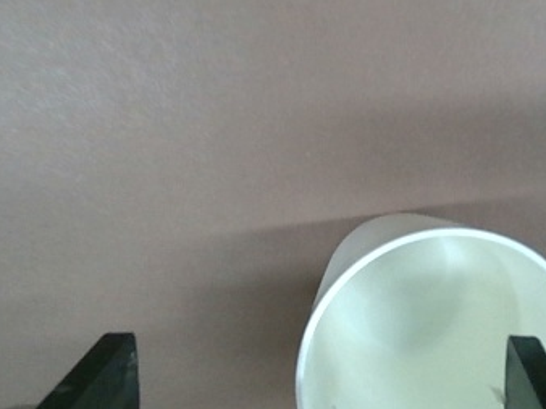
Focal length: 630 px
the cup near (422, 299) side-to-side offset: 1.3 inches right
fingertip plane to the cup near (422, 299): 2.9 inches
